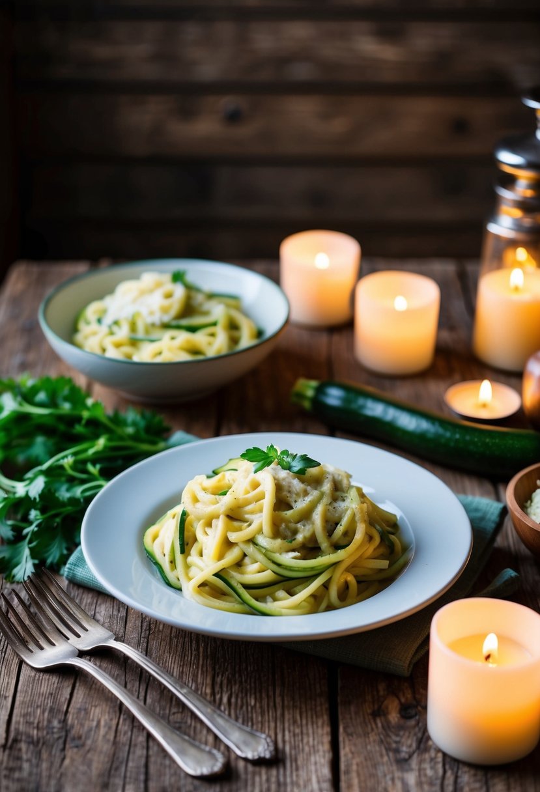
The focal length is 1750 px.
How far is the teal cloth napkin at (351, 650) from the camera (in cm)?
116.4
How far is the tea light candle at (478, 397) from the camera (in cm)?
142.4
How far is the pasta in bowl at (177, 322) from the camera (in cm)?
146.0
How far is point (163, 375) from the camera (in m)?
1.47
